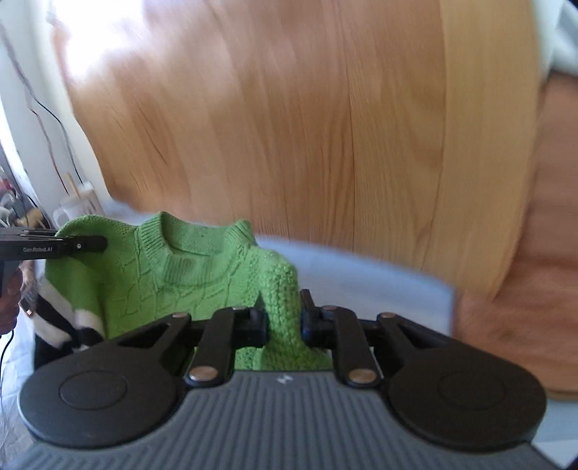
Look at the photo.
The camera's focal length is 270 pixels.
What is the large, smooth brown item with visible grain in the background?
It looks like a wooden panel or board.

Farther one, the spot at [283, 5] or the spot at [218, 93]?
spot at [218, 93]

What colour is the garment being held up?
Green

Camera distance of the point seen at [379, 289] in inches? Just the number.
12.2

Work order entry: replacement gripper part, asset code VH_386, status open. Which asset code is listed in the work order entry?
VH_386

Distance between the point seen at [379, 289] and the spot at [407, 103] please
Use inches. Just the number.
8.4

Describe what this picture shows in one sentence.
A robot gripper's black fingers are in front of a bunched-up green garment, with a wooden panel behind it and another gripper holding the garment at the left.

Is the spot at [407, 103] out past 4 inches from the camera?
yes

